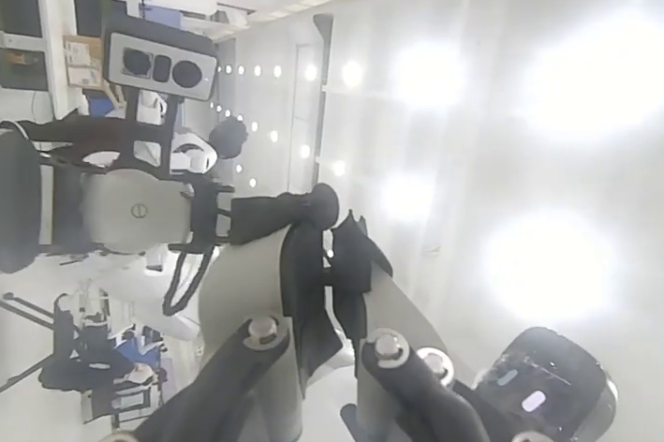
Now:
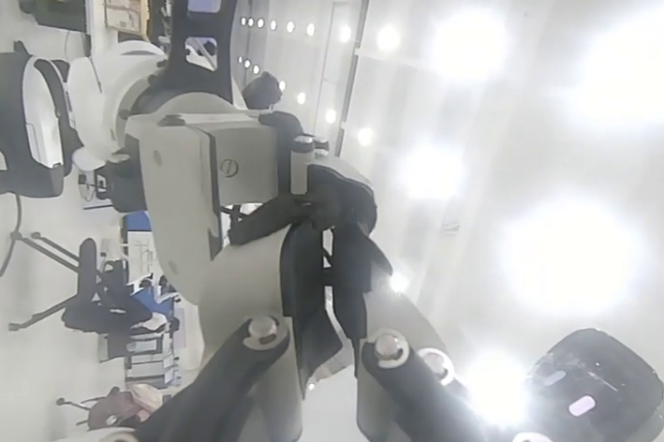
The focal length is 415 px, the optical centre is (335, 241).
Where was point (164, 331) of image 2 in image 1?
[151, 383]
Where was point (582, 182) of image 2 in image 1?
[550, 193]
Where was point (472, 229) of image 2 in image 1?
[451, 248]
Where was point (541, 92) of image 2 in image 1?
[500, 112]
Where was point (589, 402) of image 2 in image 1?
[540, 396]
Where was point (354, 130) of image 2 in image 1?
[328, 163]
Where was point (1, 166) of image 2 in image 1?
out of view
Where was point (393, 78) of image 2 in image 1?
[361, 110]
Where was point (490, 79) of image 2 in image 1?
[451, 103]
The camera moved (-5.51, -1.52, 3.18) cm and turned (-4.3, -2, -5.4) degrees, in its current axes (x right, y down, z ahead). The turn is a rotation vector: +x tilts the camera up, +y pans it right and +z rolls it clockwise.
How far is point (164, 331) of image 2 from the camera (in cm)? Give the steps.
Same point in image 1: (151, 383)
Lens distortion: small
Corrected for the turn = (151, 383) rotated by (4.3, 2, 5.4) degrees = (161, 331)
Parallax in x = 161 - 164 = -3 px, too small to triangulate
Depth by eye ≈ 615.7 cm
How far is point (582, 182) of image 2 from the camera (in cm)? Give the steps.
Same point in image 1: (550, 193)
Lens distortion: small
Corrected for the turn = (550, 193) rotated by (4.3, 2, 5.4) degrees = (576, 182)
Parallax in x = 576 - 582 = -6 px, too small to triangulate
Depth by eye ≈ 469.7 cm
